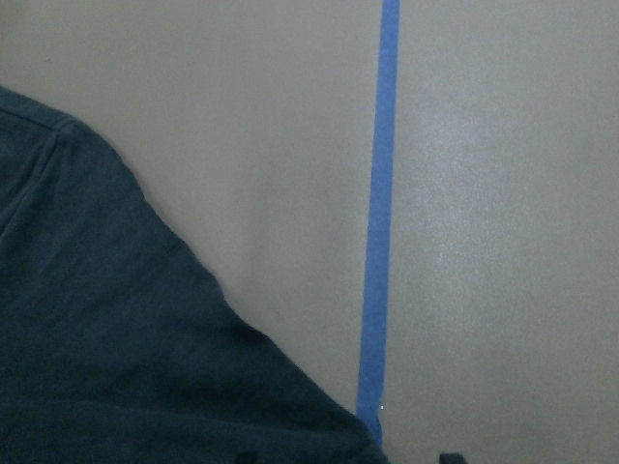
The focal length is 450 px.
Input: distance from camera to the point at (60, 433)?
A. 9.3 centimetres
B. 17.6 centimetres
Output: B.
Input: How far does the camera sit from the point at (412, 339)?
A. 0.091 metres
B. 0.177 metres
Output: B.
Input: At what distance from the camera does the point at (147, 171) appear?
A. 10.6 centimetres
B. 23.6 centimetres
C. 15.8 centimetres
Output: B.
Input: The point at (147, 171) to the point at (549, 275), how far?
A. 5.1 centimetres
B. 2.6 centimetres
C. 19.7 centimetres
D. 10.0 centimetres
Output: C.
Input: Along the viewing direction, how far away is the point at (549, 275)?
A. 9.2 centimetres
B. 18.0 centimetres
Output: B.
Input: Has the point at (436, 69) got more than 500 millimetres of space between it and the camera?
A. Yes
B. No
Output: B.
